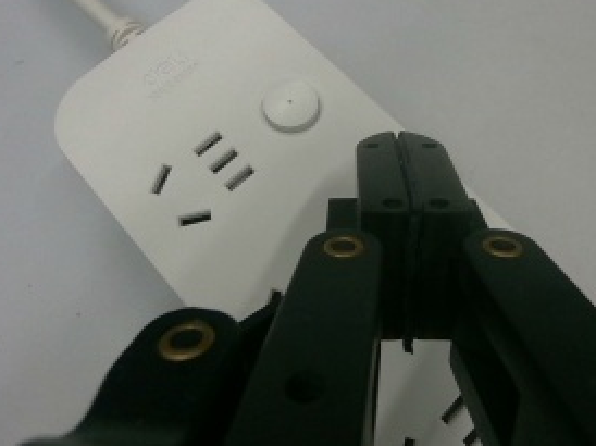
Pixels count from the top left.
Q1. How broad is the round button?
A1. About 1.4 cm

